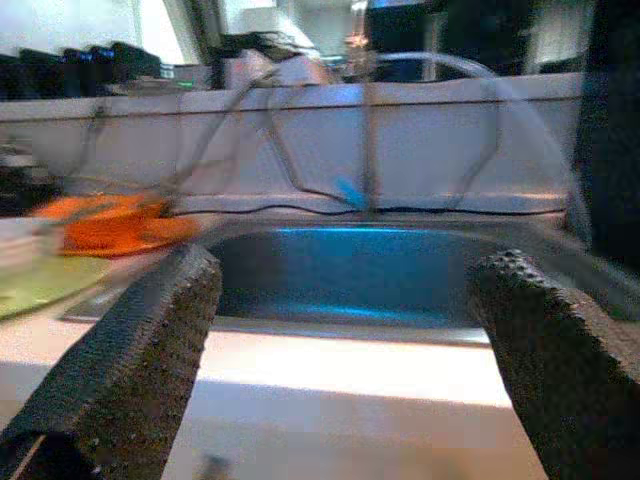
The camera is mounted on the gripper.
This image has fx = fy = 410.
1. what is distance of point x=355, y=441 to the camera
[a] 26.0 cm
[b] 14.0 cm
[a]
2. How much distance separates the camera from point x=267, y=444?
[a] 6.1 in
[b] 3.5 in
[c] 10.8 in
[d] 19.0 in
[c]
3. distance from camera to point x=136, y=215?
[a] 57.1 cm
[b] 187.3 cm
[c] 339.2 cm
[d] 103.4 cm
[a]
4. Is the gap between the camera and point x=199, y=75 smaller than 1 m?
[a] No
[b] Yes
[b]
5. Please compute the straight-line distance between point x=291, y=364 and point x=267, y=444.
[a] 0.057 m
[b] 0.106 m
[a]
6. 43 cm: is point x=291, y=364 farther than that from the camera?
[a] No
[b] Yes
[a]
